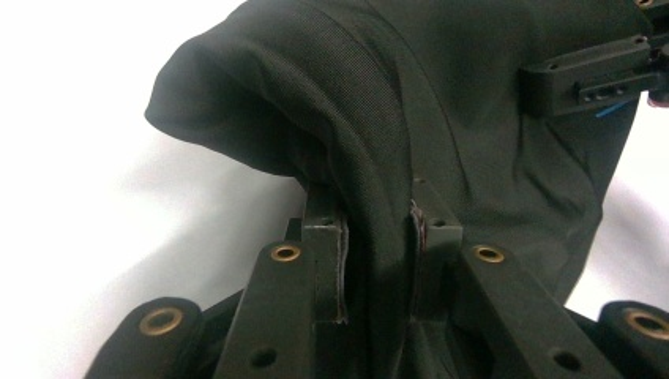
**Question:** Range to the spot at pixel x=51, y=63?
Options: 0.148 m | 0.670 m | 0.315 m
**Answer:** 0.148 m

**Question:** So how far away from us is the spot at pixel x=152, y=139 in this picture?
Options: 0.243 m | 0.055 m | 0.148 m | 0.090 m
**Answer:** 0.148 m

**Question:** So how far away from us is the spot at pixel x=261, y=153 in this picture?
Options: 0.103 m | 0.056 m
**Answer:** 0.103 m

**Question:** Determine whether the spot at pixel x=322, y=73 is positioned at a distance of less than 0.2 m from the camera.
Options: No | Yes
**Answer:** Yes

